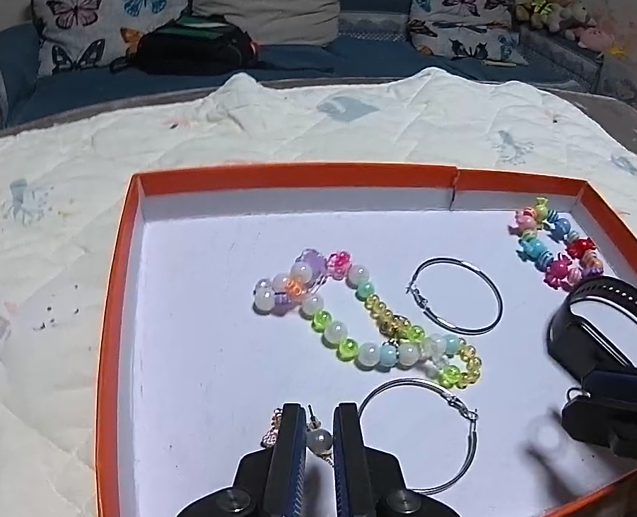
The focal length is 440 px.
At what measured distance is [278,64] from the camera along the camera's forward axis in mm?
1360

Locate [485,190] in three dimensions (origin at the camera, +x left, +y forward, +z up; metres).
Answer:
(-0.105, 0.258, 0.045)

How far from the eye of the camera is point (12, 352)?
0.157 meters

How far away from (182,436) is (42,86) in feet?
4.976

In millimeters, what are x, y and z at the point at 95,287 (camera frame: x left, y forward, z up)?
(107, 189, -12)

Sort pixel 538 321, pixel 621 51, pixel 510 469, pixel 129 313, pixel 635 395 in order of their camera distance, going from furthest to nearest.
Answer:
pixel 621 51, pixel 538 321, pixel 129 313, pixel 510 469, pixel 635 395

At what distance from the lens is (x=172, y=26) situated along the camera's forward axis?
1.293 m

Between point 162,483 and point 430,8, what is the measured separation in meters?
2.099

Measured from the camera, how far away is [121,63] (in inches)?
50.85

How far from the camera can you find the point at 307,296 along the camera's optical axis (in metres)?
0.188

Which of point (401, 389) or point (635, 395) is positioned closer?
point (635, 395)

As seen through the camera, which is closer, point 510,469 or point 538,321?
point 510,469

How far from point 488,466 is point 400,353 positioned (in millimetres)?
59

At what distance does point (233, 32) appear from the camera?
1325 mm

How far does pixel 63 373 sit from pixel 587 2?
2.515m

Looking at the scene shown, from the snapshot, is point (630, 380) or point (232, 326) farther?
point (232, 326)

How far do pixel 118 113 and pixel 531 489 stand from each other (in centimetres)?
37.6

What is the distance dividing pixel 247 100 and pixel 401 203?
0.156 metres

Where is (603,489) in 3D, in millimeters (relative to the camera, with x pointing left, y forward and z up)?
(-101, 112, -79)

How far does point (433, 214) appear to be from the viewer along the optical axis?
255mm

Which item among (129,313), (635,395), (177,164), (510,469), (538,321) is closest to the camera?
(635,395)

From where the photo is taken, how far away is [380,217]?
0.246 m

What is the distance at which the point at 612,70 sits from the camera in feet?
4.804
